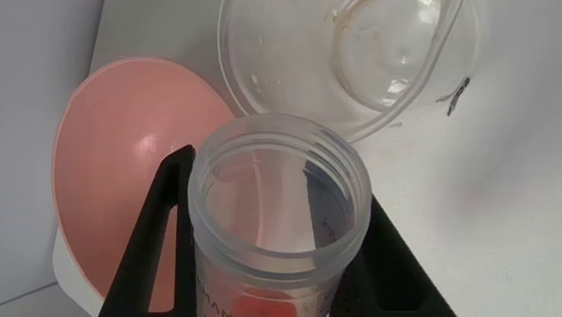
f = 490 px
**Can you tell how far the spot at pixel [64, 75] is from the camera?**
34.3 cm

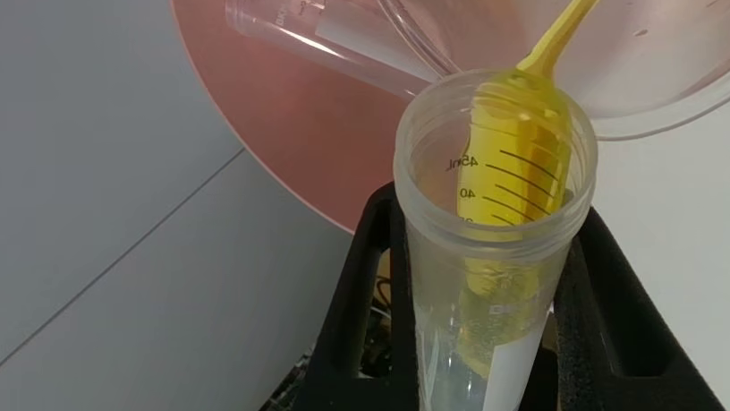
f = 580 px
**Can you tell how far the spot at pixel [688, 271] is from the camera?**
26.4 cm

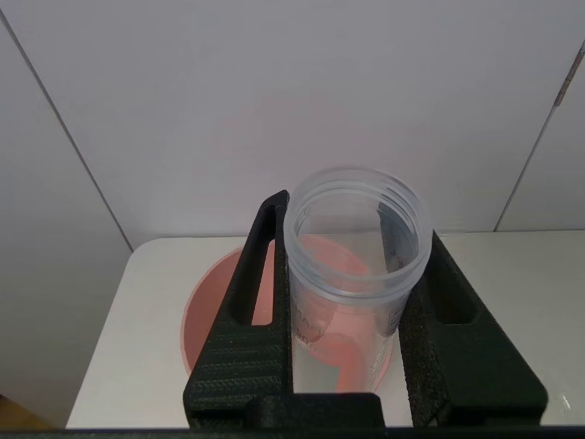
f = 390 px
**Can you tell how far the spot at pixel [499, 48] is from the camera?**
27.1 cm

